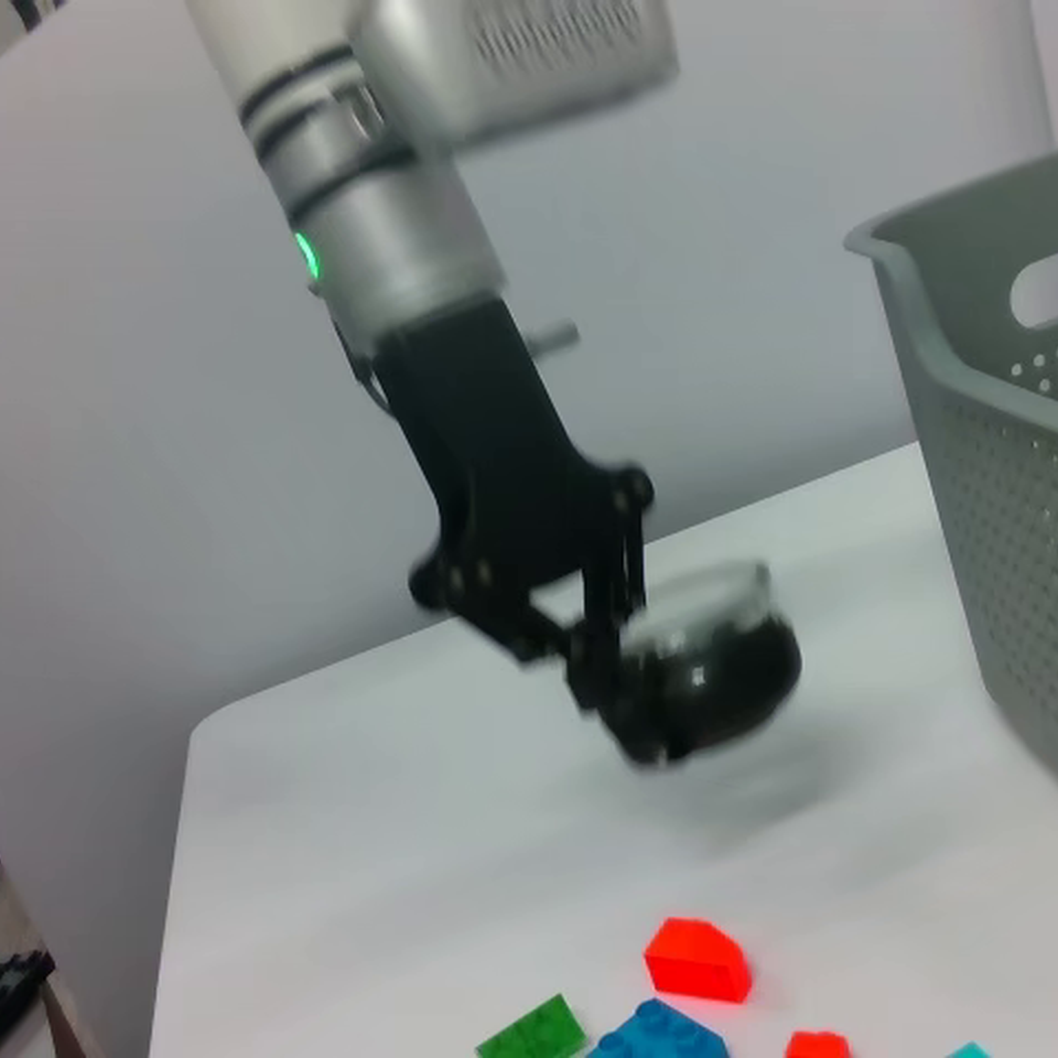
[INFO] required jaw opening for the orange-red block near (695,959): 0.023 m
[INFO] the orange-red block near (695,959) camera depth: 0.433 m
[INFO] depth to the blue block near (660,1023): 0.417 m
